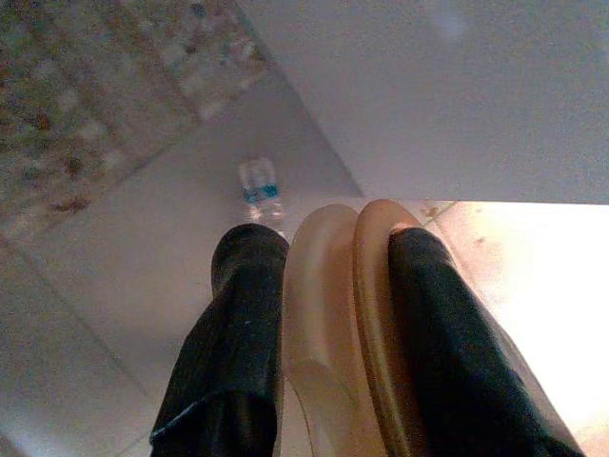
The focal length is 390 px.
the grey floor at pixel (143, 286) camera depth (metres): 0.638
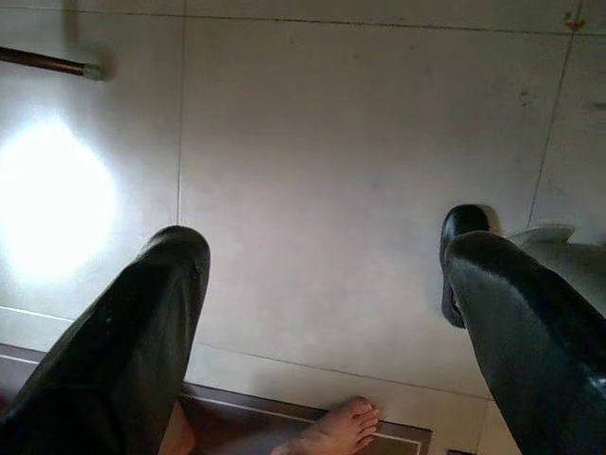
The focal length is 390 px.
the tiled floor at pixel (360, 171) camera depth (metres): 0.619
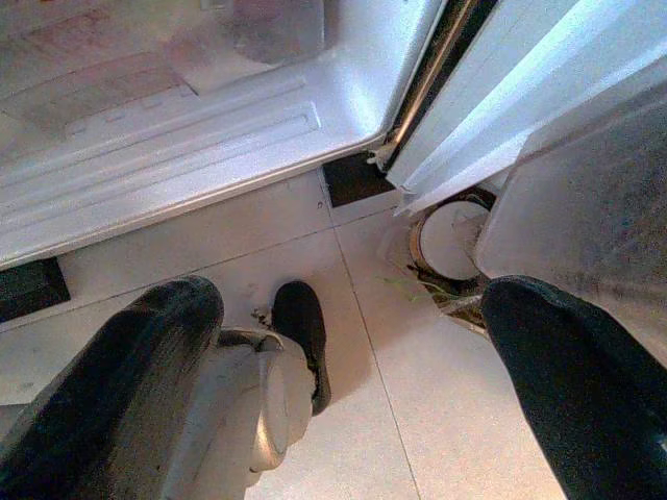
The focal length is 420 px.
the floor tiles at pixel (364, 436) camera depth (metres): 0.656
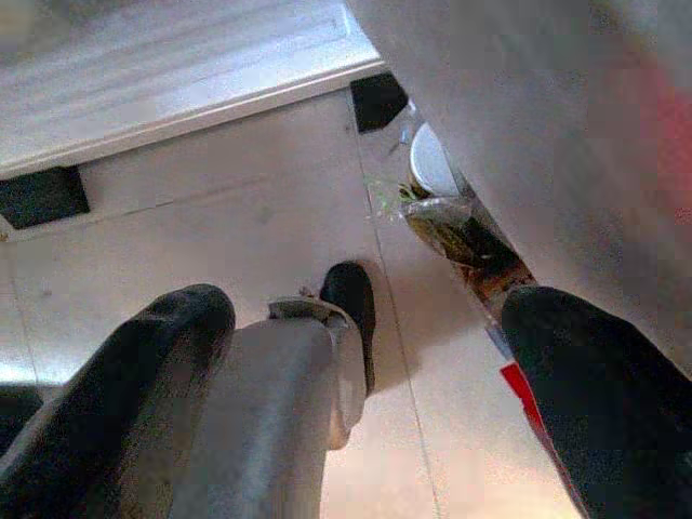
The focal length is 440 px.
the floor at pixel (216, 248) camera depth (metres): 0.649
